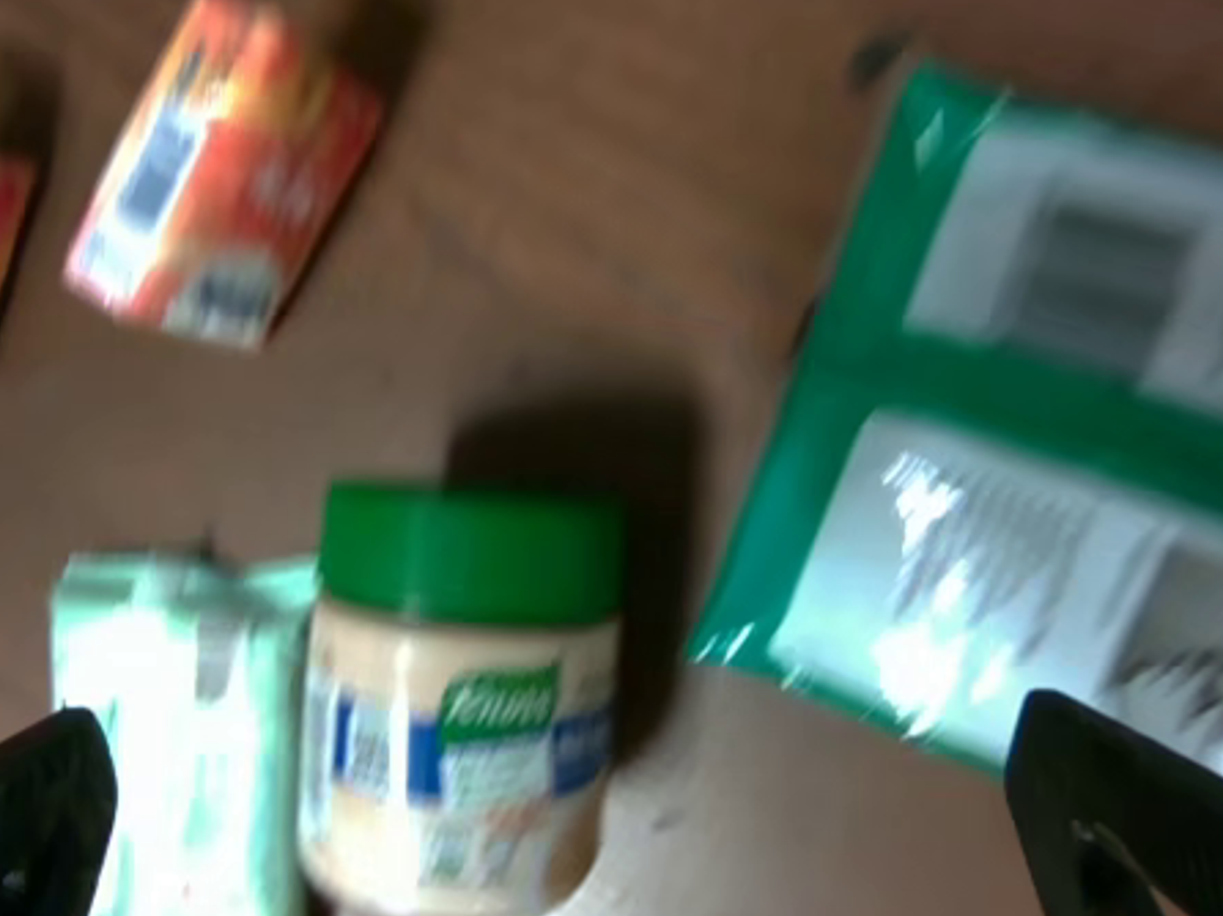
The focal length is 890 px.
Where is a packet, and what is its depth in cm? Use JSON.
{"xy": [256, 119], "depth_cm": 20.1}
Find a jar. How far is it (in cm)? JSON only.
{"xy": [462, 645], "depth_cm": 16.7}
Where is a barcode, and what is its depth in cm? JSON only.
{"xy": [1095, 292], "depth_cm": 18.0}
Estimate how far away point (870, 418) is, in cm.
19.3
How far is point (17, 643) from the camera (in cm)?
28.0
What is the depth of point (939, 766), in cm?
20.3
